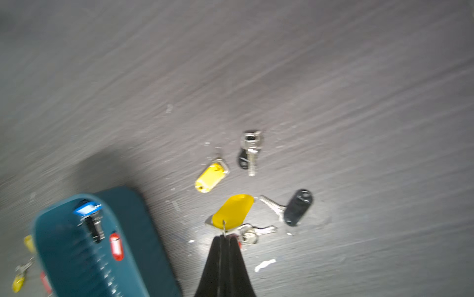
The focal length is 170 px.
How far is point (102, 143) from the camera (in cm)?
28.1
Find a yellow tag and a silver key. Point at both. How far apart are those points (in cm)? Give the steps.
Yellow tag: at (216, 171), depth ≈ 22.9 cm
Silver key: at (252, 139), depth ≈ 21.7 cm
Difference across the image ≈ 6.3 cm
Depth difference = 22.9 − 21.7 = 1.2 cm
Straight-line distance = √(difference across the image² + depth difference²) = √(6.3² + 1.2²) = 6.4 cm
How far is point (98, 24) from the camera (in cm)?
25.4
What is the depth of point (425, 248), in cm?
19.0
